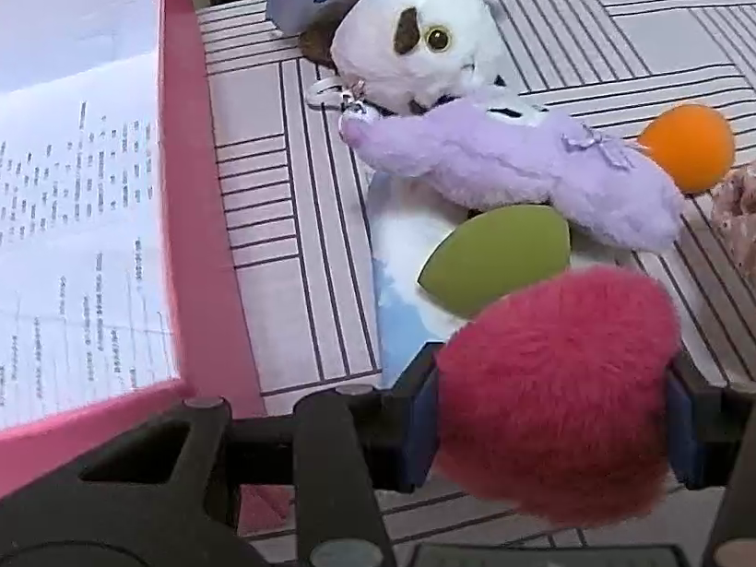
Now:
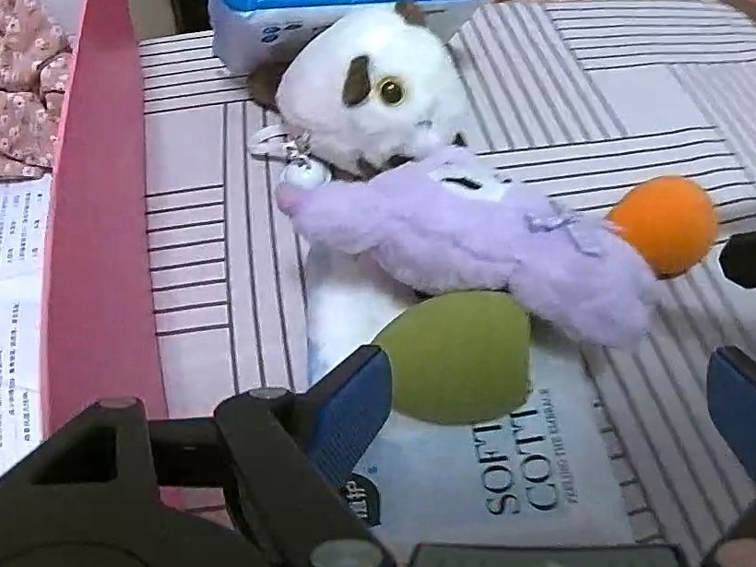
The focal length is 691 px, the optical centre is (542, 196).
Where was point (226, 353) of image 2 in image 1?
[298, 279]
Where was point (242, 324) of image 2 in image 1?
[310, 254]
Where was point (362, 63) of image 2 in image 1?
[410, 14]
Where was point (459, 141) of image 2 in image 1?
[500, 82]
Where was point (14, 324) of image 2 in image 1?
[98, 271]
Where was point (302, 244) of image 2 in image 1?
[362, 179]
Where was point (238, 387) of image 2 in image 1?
[310, 308]
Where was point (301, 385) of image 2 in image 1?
[367, 303]
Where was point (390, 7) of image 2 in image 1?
out of view
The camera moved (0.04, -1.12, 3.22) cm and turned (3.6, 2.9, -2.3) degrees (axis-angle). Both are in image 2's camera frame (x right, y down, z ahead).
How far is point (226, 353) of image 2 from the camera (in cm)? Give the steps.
In image 1: (298, 279)
Lens distortion: too large to triangulate
Depth ~ 23.0 cm
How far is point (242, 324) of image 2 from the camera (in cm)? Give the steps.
In image 1: (310, 254)
Lens distortion: too large to triangulate
Depth ~ 24.1 cm
